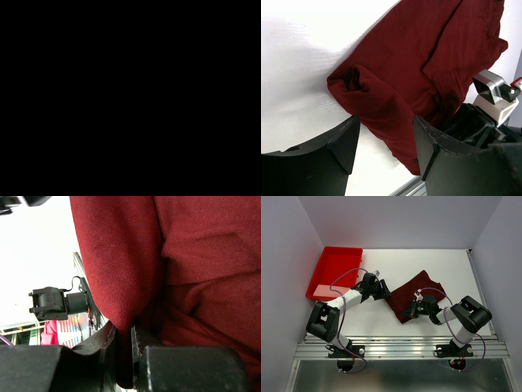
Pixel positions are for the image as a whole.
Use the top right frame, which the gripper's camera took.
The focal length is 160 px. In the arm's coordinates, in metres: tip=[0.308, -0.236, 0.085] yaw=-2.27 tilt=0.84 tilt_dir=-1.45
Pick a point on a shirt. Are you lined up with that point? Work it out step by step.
Shirt: pixel (424, 61)
Spot straight below the gripper: (367, 107)
Gap right in the image ~ 0.112 m
Gap up in the image ~ 0.042 m
Image right, in the arm's axes = (cos(yaw), sin(yaw)) = (cos(-2.27), sin(-2.27)) = (-0.644, -0.765)
Image up, in the arm's axes = (-sin(yaw), cos(yaw)) = (0.765, -0.644)
Move = gap right * image right + gap up * image up = 0.112 * (-0.644, -0.765) + 0.042 * (0.765, -0.644) = (-0.040, -0.113) m
New position = tip + move = (0.308, -0.236) + (-0.040, -0.113) = (0.268, -0.349) m
Distance to move = sqrt((-0.040)**2 + (-0.113)**2) = 0.120 m
Lined up (within 0.02 m)? 0.120 >= 0.02, so no
